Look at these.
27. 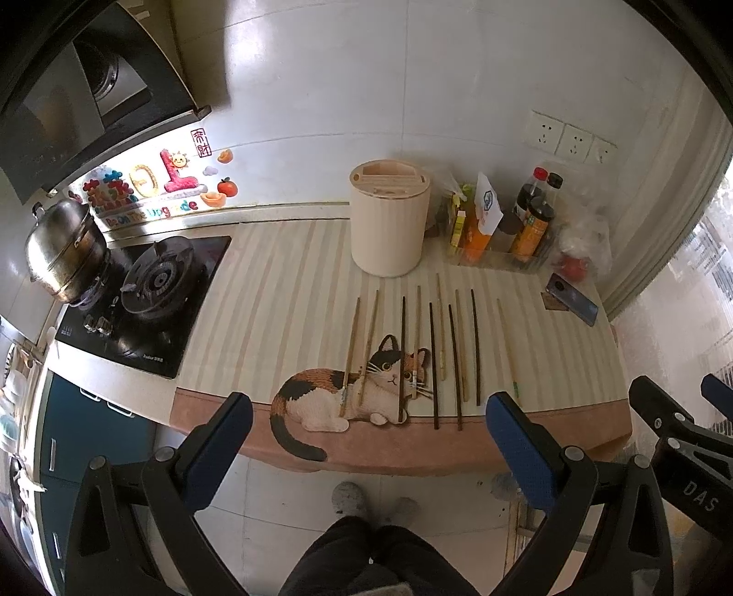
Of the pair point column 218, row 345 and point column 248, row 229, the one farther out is point column 248, row 229.
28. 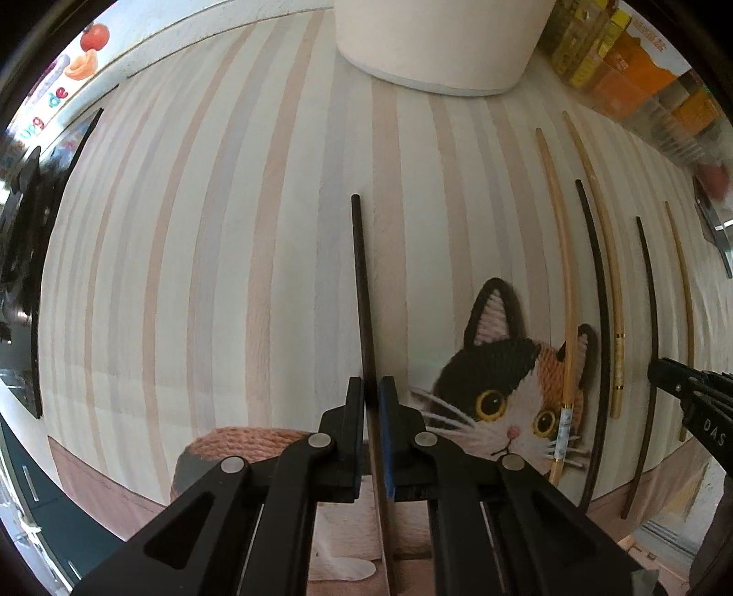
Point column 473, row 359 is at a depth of 13.3 cm.
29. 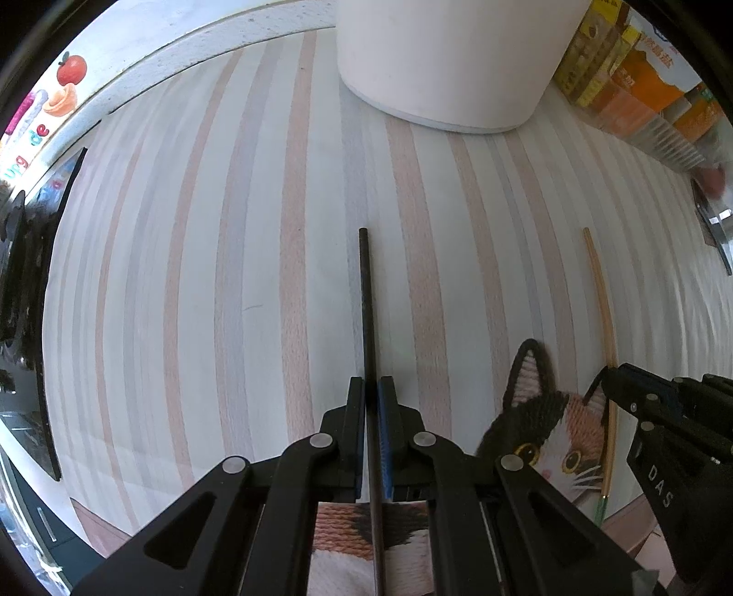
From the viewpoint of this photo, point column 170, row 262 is 13.7 cm away.
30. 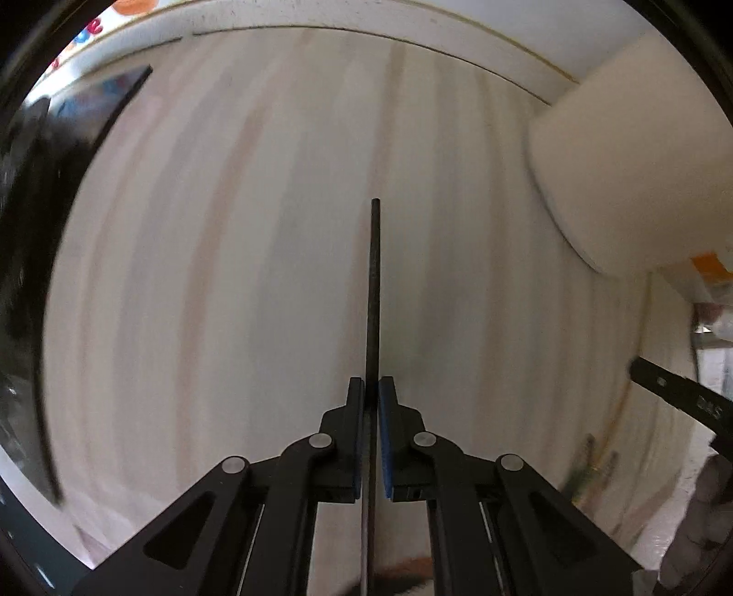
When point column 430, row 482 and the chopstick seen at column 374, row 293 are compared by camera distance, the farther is the chopstick seen at column 374, row 293.
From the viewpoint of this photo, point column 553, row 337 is 16.0 cm away.
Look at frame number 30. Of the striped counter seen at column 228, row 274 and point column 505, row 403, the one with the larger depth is point column 505, row 403.
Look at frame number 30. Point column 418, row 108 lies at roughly 15.3 cm from the camera.
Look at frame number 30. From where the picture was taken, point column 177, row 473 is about 11.0 cm away.
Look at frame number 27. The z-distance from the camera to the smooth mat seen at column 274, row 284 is 46.9 cm.
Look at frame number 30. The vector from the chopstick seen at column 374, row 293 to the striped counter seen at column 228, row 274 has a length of 7.1 cm.
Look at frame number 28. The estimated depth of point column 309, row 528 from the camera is 5.1 cm.
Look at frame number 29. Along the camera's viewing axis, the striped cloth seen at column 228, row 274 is 13.6 cm out.
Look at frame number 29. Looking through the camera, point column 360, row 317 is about 13.4 cm away.
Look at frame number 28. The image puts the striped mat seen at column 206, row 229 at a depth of 13.8 cm.
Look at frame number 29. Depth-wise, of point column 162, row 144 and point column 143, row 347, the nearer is point column 143, row 347.
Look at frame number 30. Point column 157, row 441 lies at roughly 11.0 cm from the camera.
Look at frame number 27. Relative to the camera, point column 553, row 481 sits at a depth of 5.4 cm.
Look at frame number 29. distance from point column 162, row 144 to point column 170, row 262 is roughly 11.3 cm
